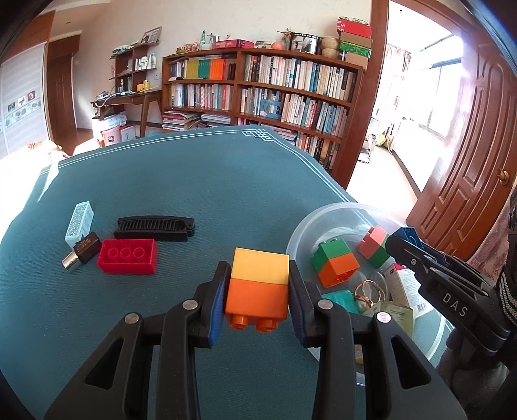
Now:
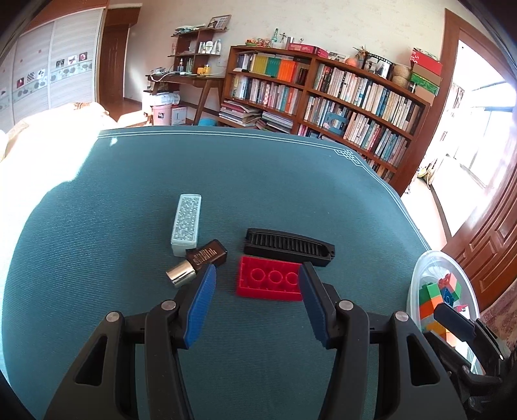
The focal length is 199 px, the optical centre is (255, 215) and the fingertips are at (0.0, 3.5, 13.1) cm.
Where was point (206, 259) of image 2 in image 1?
[83, 247]
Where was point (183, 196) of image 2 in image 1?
[78, 205]
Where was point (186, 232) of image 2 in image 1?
[74, 230]
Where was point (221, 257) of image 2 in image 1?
[95, 243]
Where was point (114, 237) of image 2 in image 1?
[42, 246]
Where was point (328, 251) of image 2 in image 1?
[184, 225]
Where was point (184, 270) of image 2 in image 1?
[72, 258]
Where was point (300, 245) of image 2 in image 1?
[158, 224]
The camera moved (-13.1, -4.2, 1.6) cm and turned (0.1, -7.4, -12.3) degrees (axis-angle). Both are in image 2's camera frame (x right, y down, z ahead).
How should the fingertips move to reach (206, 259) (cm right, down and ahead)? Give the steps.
Match in image 1: (83, 247)
Lens distortion: too large to triangulate
Depth ≈ 16.6 cm
Right of the camera ≈ -4.2 cm
Down from the camera ≈ 3.8 cm
Offset = (right, down, depth) - fingertips = (-4.2, 3.8, 16.6) - (0.0, 3.5, 13.1) = (-4.2, 0.3, 3.5) cm
Would the fingertips close on that exact spot? no
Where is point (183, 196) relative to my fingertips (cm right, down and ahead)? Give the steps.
Match in image 1: (78, 205)
Lens distortion: too large to triangulate
Depth ≈ 20.4 cm
Right of the camera ≈ -7.7 cm
Down from the camera ≈ -2.1 cm
Offset = (right, down, depth) - fingertips = (-7.7, -2.1, 20.4) - (0.0, 3.5, 13.1) = (-7.7, -5.6, 7.3) cm
Would the fingertips close on that exact spot? no
